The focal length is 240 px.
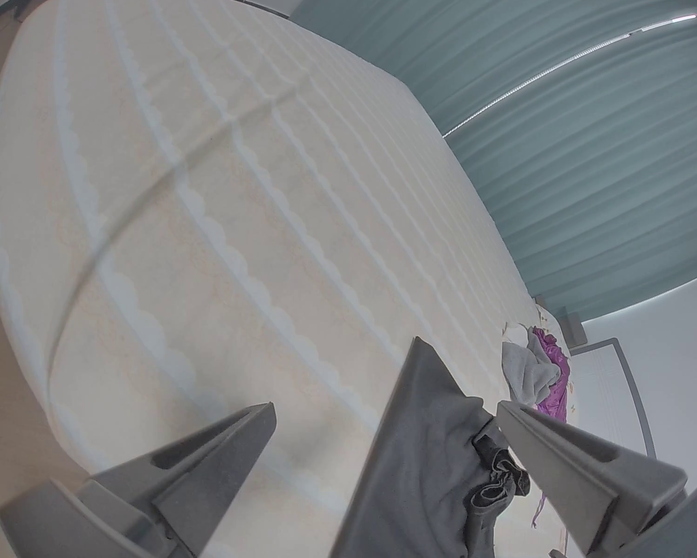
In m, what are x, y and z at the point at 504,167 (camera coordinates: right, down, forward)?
(0.948, -0.715, 1.238)

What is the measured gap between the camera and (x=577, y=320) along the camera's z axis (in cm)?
129.6

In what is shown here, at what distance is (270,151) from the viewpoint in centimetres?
24.6

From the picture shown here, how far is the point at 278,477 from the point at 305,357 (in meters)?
0.090

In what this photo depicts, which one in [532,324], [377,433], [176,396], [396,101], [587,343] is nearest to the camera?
[176,396]

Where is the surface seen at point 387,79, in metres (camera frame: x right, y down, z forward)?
(0.131, -0.832, 0.832)

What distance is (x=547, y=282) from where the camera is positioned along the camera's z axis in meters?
1.407

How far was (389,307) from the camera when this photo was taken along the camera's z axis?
27.6 centimetres

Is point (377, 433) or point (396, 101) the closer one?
point (377, 433)

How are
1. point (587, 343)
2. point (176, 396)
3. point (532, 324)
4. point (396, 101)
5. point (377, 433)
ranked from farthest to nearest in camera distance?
point (587, 343), point (532, 324), point (396, 101), point (377, 433), point (176, 396)

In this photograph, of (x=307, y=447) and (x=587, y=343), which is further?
(x=587, y=343)

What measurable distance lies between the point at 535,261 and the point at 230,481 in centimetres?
190.3

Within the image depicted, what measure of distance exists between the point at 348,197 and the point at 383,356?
7.83 inches

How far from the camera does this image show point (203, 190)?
0.180 metres

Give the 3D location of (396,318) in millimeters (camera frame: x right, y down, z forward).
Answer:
(56, 47, 277)

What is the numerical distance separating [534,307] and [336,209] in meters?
1.440

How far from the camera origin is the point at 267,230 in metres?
0.210

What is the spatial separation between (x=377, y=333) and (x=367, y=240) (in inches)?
4.59

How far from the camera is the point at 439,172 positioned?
0.692 m

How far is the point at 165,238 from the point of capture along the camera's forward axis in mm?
149

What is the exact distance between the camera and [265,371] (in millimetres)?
161

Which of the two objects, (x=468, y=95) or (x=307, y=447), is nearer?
(x=307, y=447)

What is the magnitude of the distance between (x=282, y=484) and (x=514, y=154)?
68.12 inches
